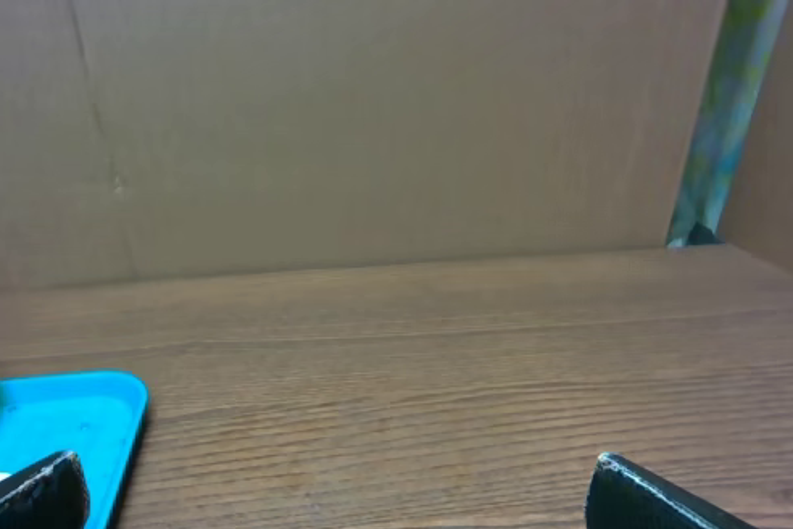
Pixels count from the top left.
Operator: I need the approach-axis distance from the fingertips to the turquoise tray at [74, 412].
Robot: 25.4 centimetres.
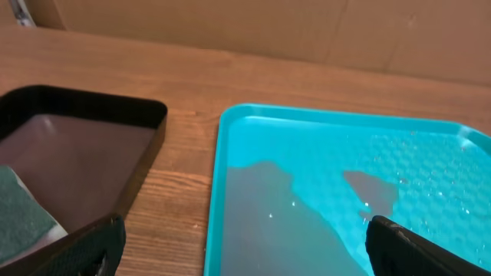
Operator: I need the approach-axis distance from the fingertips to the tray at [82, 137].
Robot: 19.7 centimetres.
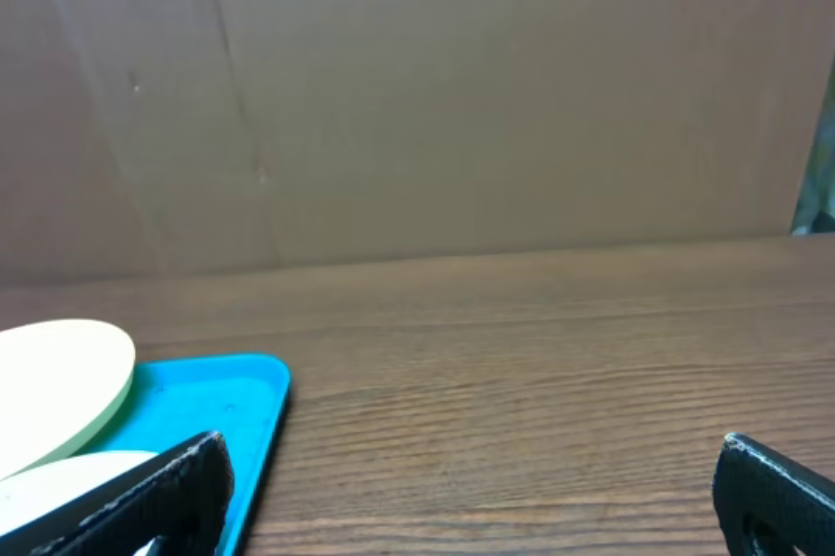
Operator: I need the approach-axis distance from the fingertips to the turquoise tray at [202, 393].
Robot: 25.4 centimetres.
